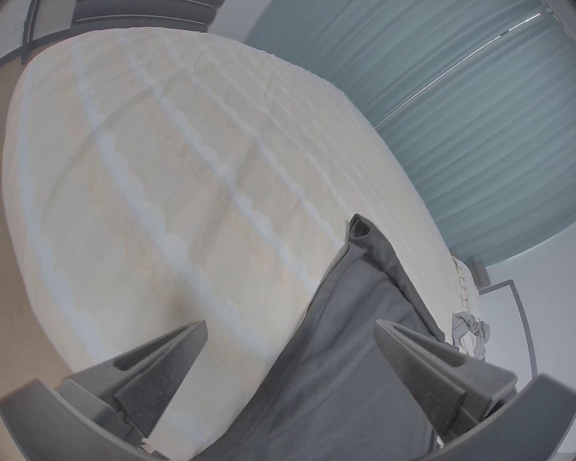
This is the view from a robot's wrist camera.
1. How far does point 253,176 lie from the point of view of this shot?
0.19m
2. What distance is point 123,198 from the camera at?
0.10m
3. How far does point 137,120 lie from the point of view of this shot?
0.12m
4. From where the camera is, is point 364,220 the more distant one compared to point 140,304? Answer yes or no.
Yes
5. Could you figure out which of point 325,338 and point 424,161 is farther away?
Point 424,161
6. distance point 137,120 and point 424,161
1.70m
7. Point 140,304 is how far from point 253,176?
0.15m
